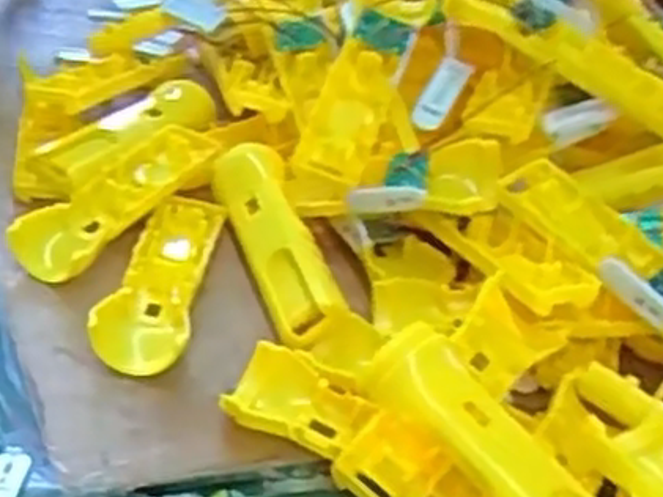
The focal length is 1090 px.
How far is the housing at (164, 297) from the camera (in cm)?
63.1
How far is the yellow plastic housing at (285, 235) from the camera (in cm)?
65.8
